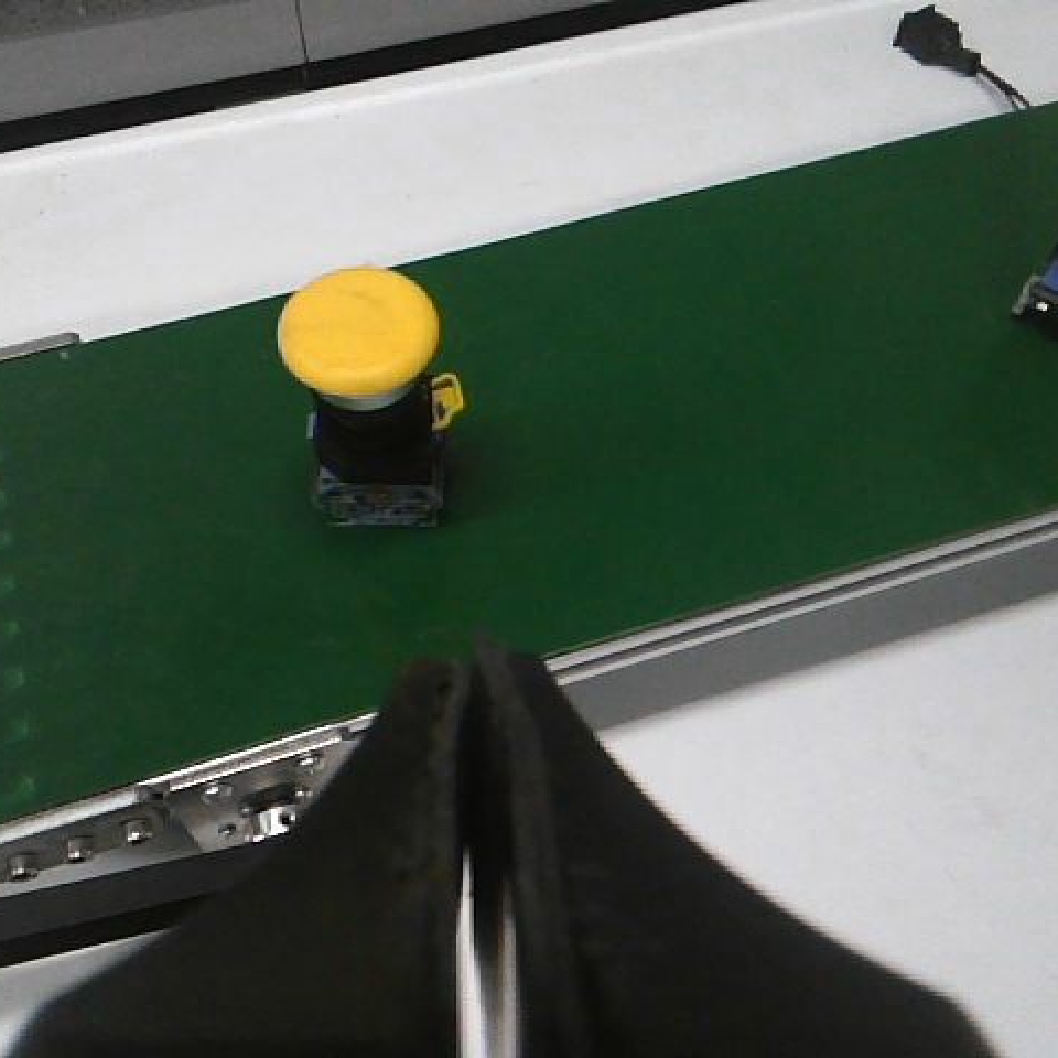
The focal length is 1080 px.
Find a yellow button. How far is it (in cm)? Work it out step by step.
Pixel: (358, 331)
Endpoints: (278, 331), (439, 331)
Size in the image = 439 - 278 = 161 px
True size ≈ 3.6 cm
Distance from the camera = focal length · true size / size in the image = 1080 · 3.6 / 161 = 24.1 cm
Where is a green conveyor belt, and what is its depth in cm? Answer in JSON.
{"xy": [750, 386], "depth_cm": 33.3}
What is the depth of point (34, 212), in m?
0.479
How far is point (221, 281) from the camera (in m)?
0.455
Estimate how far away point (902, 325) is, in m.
0.344
